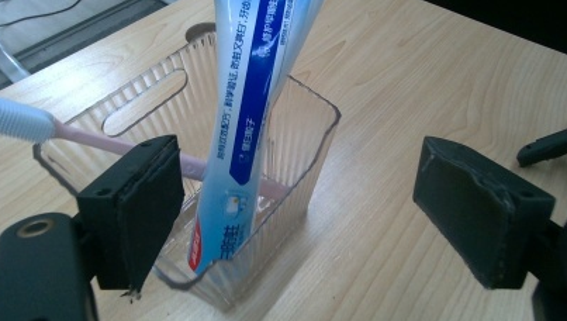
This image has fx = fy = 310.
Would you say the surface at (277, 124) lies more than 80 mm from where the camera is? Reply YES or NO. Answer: YES
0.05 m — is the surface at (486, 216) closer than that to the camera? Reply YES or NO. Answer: NO
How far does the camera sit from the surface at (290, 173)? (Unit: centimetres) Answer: roughly 21.7 cm
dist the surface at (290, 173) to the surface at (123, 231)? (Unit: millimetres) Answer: roughly 155 mm
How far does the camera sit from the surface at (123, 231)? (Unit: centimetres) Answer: roughly 6.8 cm
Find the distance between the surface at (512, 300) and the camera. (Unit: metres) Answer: roughly 0.207 m
